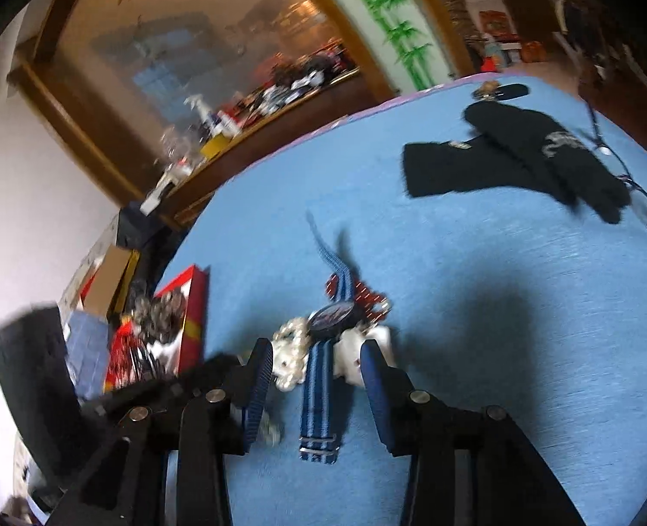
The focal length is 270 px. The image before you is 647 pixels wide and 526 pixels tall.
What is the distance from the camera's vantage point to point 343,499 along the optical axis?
11.4 centimetres

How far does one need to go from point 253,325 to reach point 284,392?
0.094m

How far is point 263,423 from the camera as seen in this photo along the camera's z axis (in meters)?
0.181

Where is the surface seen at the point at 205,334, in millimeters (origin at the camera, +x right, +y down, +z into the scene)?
(-148, 89, 302)

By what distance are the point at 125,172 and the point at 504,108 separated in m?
1.529

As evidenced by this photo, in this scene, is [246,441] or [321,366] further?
[321,366]

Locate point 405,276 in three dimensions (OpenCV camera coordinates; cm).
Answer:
(6.6, 1.1, 20.7)

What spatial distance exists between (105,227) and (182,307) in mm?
1575

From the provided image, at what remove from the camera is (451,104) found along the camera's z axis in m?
0.363

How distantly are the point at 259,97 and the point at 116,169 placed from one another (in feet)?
2.897

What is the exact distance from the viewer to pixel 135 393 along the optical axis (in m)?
0.135

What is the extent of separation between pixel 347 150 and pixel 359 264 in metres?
0.270

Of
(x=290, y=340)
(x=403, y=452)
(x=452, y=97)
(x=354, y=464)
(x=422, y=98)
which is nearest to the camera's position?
(x=403, y=452)

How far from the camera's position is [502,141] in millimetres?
201

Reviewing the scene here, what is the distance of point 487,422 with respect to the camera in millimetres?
60

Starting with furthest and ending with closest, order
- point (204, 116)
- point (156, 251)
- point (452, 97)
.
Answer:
1. point (156, 251)
2. point (204, 116)
3. point (452, 97)

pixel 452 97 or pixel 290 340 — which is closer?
pixel 290 340

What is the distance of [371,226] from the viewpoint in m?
0.267

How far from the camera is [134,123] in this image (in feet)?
3.317

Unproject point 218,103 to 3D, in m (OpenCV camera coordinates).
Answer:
(-0.428, -0.674, 0.896)

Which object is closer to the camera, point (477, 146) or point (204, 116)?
point (477, 146)

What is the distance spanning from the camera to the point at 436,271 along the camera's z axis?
0.636ft

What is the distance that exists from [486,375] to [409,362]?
5.3cm
